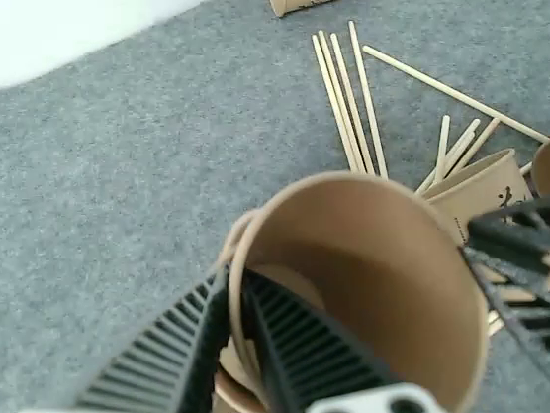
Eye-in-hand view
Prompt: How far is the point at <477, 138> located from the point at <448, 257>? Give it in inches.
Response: ~11.5 inches

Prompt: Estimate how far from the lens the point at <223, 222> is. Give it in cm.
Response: ~37.5 centimeters

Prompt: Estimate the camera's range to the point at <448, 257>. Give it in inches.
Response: ~5.4 inches

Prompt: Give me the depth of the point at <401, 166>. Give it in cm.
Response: ~39.3 centimeters

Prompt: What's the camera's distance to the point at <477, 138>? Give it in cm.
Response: ~39.1 centimeters

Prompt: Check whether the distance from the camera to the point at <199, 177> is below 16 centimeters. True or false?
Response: false

